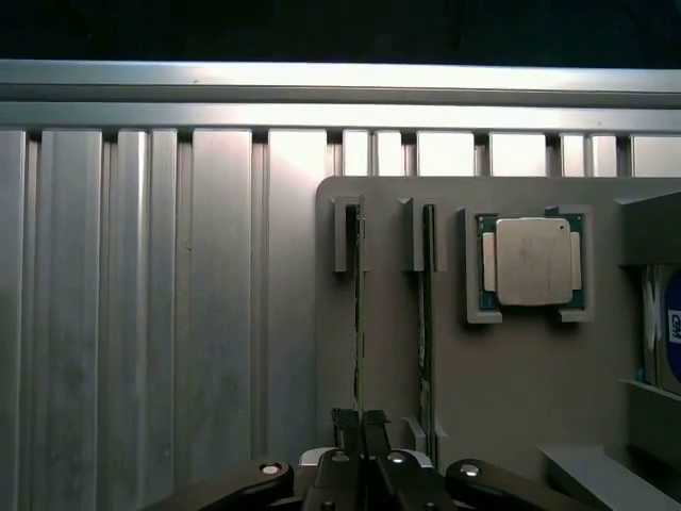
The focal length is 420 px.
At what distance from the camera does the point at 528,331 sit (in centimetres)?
21.4

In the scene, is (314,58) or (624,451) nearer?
(624,451)

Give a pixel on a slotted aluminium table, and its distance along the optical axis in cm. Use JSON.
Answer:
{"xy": [160, 320], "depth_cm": 21.8}

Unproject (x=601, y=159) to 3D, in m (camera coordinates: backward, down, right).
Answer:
(-0.227, -0.056, 0.144)

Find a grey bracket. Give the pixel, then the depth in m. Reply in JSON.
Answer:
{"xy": [347, 233], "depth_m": 0.198}

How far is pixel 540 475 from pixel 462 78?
0.700 feet

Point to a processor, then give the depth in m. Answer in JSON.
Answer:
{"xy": [529, 261], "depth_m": 0.202}

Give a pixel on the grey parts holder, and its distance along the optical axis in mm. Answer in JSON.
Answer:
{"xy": [511, 384], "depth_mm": 213}

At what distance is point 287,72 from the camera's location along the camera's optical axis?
224mm

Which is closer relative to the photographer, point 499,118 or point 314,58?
point 499,118

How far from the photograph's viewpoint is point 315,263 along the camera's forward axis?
21.8cm

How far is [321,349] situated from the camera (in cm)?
21.5

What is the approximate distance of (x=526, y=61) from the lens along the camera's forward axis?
1113 mm

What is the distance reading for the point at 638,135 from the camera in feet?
0.76

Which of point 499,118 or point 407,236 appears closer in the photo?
point 407,236

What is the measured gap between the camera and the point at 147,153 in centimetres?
22.2

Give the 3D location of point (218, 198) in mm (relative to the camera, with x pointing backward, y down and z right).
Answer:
(-222, -33, -64)

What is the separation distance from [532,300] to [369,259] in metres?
0.08

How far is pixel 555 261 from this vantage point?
20.3 cm

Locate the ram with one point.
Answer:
(359, 320)

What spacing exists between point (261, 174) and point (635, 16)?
4.619ft

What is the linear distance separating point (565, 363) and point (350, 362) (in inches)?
4.37
